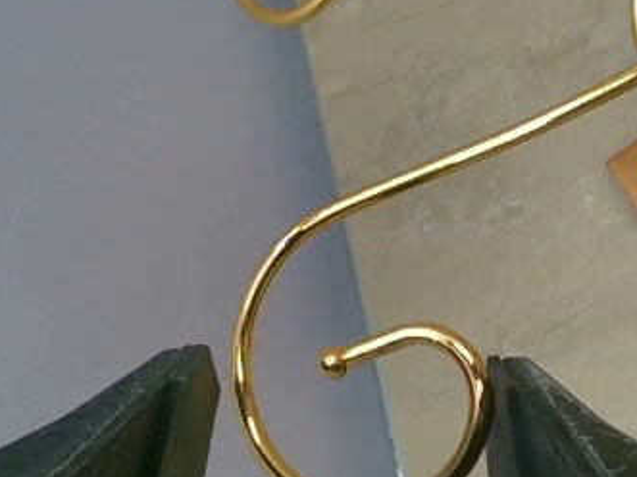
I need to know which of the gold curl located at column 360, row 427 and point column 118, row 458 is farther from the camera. The gold curl located at column 360, row 427
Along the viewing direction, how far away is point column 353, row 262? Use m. 0.548 metres
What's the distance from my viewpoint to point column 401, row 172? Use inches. 21.1 inches
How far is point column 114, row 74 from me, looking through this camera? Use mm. 464 millimetres
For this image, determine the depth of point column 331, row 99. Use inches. 22.7 inches
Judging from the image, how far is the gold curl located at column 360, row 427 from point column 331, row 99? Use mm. 225 millimetres
